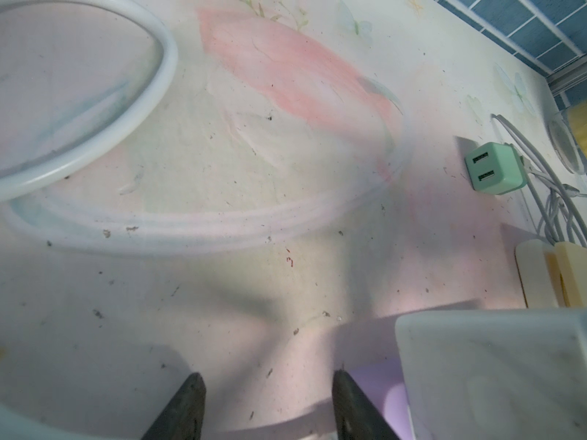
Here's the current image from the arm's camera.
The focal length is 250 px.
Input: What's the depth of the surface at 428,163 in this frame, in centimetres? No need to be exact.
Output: About 24 centimetres.
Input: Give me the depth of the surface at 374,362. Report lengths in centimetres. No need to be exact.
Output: It's about 14 centimetres away.
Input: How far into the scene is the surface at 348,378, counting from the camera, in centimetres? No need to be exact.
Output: Its depth is about 8 centimetres.
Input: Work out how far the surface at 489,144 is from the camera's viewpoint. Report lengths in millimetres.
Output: Roughly 262 millimetres.
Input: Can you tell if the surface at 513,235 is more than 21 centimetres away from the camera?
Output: yes
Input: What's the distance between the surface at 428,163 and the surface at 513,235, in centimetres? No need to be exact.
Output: 14 centimetres
